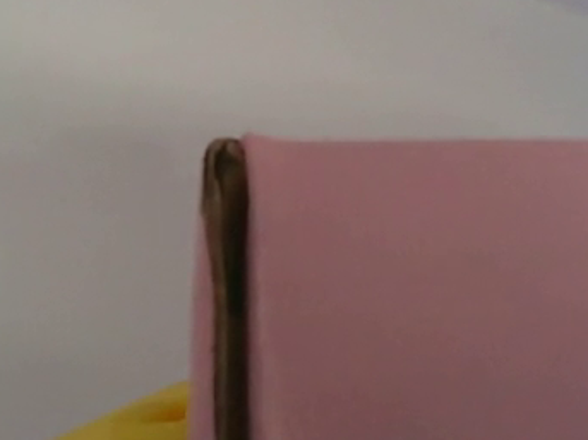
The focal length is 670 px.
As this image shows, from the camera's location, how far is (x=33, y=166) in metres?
0.245

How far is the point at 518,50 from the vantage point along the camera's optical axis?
18.70 inches

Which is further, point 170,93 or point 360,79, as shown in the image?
point 360,79

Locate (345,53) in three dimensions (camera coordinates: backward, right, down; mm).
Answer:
(-379, 29, -95)

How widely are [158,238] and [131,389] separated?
0.060 m

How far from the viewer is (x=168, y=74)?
12.07 inches

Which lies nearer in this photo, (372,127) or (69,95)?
(69,95)

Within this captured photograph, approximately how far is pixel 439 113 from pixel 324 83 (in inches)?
2.93

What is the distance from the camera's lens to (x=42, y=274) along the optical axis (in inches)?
8.82

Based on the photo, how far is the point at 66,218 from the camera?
240 mm

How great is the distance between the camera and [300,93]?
341 mm

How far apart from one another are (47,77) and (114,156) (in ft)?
0.154

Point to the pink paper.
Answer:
(499, 351)

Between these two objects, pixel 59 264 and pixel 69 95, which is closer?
pixel 59 264

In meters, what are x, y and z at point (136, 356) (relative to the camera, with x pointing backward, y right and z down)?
(-0.224, -0.053, 0.045)

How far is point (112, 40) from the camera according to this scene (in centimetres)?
30.2

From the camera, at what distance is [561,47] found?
50.9 centimetres

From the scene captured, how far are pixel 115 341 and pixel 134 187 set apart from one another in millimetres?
65
